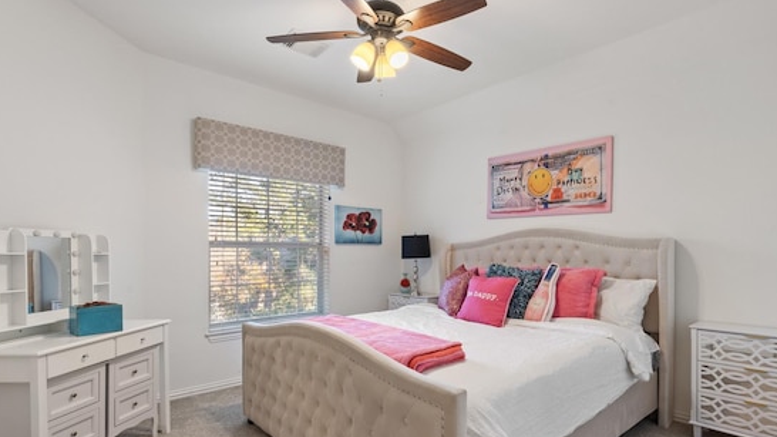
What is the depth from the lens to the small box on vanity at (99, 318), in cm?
231.2
